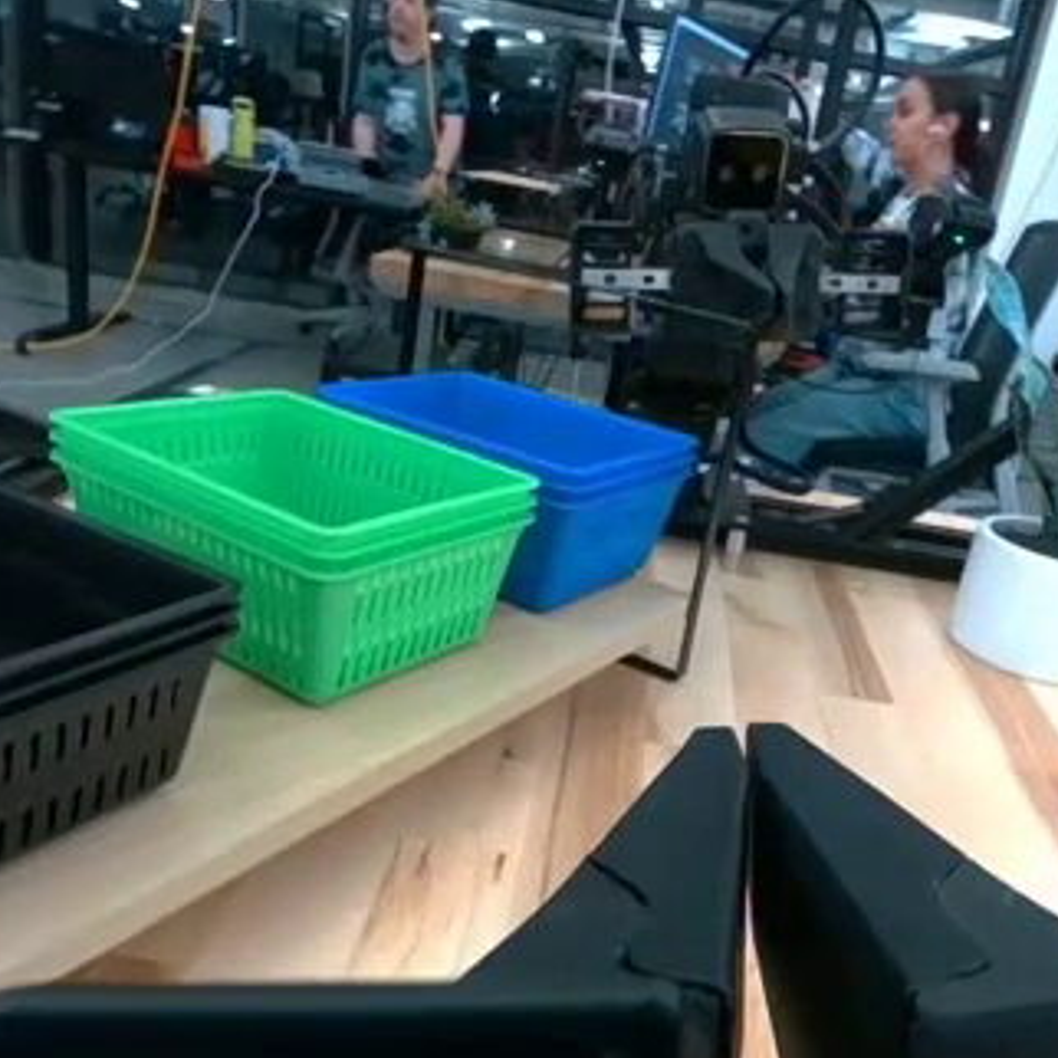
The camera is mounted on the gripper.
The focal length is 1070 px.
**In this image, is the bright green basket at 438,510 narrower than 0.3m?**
Yes.

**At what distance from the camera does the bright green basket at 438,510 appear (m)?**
0.373m.

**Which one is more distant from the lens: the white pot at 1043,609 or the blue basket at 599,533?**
The white pot.

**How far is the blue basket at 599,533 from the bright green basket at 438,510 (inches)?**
4.5in.

